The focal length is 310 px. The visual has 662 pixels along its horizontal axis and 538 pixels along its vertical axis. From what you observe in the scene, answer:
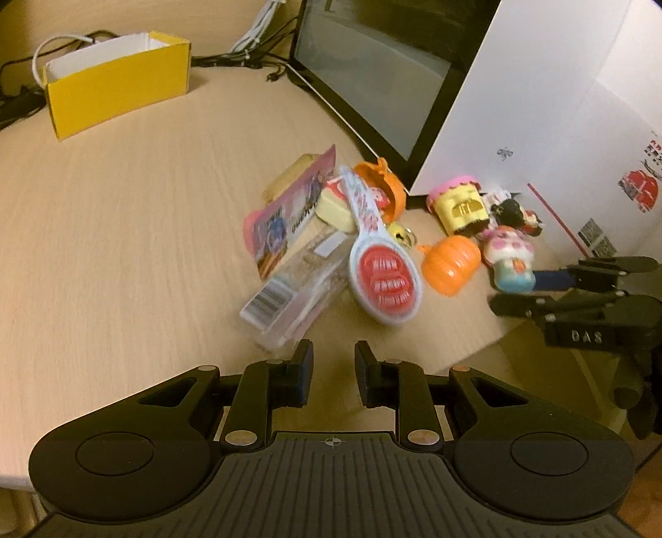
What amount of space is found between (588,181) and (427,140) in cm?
21.0

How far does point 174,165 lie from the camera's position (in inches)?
9.49

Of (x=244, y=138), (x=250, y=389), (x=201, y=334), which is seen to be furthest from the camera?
(x=244, y=138)

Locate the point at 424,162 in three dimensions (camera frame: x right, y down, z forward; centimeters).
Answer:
(7.2, -8.9, 22.5)

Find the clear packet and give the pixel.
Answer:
[290,302]

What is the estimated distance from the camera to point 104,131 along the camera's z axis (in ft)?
0.835

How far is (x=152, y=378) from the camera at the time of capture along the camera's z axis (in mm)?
139

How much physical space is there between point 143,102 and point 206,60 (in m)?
0.182

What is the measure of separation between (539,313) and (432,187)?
13.9 cm

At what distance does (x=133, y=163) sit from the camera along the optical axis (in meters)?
0.231

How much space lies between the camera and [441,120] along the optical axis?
7.80 inches

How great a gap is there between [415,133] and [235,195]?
6.02 inches

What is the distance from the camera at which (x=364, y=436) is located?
0.062 metres

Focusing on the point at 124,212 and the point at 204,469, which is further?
the point at 124,212

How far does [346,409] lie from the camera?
0.158 metres

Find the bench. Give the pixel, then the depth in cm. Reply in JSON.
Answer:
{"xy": [124, 228], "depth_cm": 18.9}

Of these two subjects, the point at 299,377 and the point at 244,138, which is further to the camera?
the point at 244,138

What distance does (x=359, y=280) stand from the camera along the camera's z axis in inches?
7.25

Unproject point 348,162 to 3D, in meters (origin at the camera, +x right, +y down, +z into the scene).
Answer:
(0.015, -0.115, 0.298)
